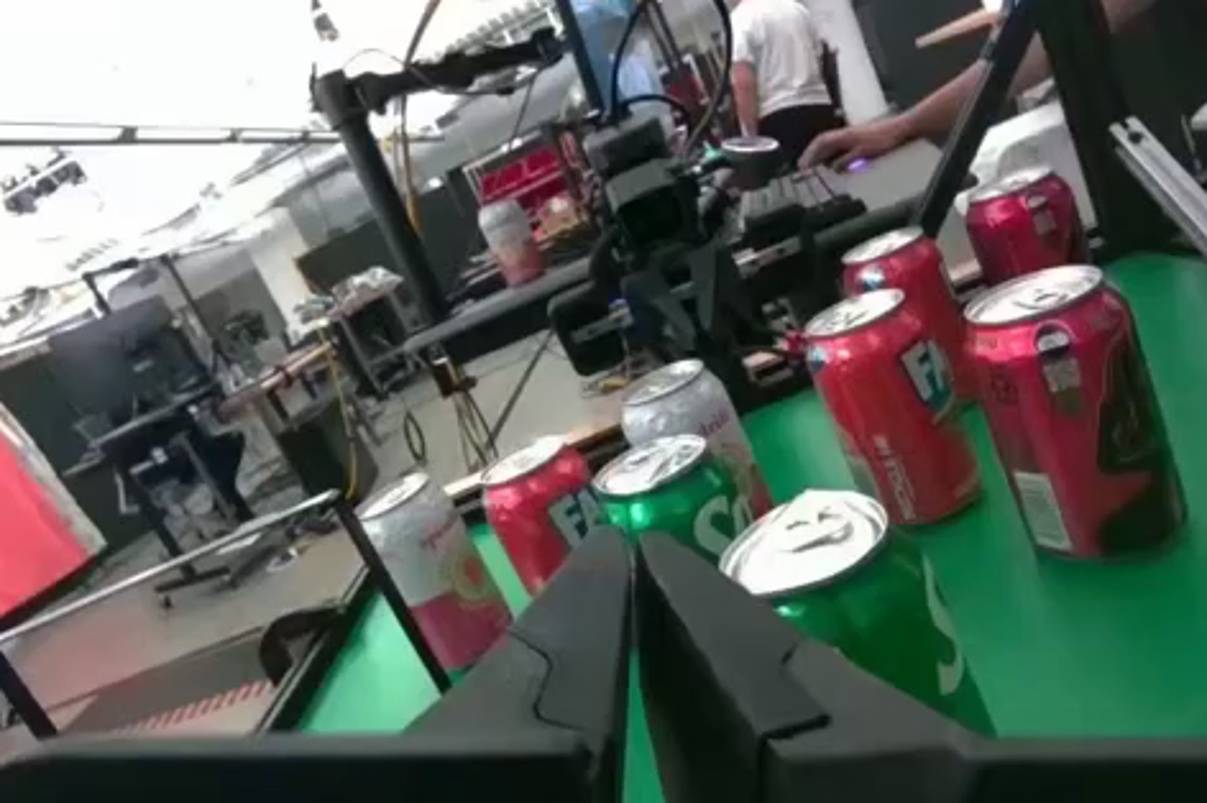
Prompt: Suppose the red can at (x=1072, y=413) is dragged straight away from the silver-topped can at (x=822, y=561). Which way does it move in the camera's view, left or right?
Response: right

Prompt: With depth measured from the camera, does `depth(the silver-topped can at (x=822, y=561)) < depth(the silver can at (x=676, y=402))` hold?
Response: yes

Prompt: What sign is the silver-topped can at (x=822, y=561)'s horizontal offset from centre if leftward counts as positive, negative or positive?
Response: negative

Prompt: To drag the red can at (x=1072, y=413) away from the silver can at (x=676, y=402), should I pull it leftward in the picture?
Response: no

